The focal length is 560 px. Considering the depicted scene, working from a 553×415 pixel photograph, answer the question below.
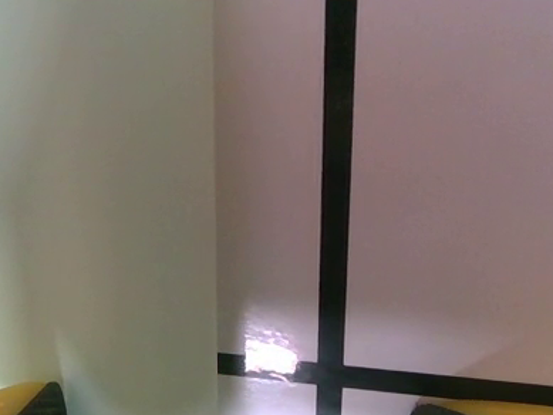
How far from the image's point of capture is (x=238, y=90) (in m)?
0.068

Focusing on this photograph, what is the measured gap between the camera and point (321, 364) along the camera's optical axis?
0.265ft

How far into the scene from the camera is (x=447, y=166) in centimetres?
6.9

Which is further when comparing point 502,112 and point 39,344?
point 39,344

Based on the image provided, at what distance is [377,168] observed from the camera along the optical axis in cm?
7.0

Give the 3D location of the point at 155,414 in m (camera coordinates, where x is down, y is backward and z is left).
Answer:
(0.033, -0.088, 0.019)

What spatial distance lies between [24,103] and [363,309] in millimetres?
53

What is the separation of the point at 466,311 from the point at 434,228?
1.3 centimetres

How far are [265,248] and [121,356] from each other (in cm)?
2.9

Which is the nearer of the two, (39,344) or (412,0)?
(412,0)

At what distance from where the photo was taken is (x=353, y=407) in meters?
0.083

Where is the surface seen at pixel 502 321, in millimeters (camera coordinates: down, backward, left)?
(15, -75, -29)

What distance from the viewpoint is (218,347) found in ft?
0.269

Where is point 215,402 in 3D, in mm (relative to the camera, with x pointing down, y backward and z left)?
(30, -86, 9)

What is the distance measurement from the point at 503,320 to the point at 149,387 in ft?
0.170

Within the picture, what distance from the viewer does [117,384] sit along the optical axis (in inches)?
3.41

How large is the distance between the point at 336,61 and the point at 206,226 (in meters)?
0.027

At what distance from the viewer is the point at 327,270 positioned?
7.6 centimetres

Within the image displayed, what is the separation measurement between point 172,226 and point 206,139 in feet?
0.043

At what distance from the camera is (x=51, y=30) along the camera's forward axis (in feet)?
0.227

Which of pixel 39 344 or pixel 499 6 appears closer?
pixel 499 6
